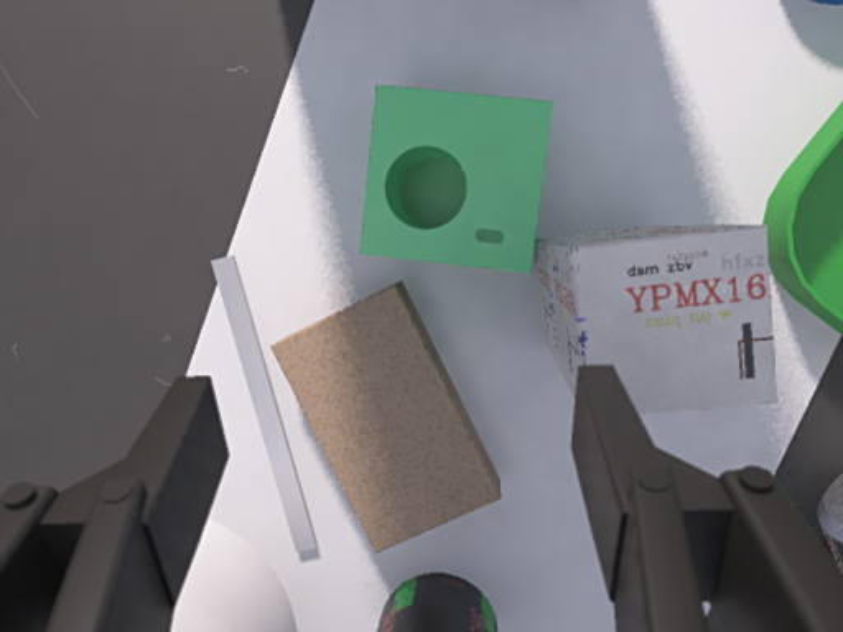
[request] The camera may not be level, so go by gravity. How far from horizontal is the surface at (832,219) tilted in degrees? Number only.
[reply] 0
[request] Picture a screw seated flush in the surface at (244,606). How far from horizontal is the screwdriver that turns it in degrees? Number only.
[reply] 2
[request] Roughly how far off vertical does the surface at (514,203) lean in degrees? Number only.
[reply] 90
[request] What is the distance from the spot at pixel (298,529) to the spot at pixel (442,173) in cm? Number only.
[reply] 17.0
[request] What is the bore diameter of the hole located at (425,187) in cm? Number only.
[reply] 2.9
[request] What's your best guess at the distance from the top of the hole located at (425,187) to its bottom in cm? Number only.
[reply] 4.8
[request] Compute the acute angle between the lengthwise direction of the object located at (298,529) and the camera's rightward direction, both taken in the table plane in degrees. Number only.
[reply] 75
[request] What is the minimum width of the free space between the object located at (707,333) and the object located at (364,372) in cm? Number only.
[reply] 4.4
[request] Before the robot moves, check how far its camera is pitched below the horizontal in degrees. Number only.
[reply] 81
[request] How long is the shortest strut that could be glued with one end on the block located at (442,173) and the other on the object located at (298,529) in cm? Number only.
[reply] 6.4
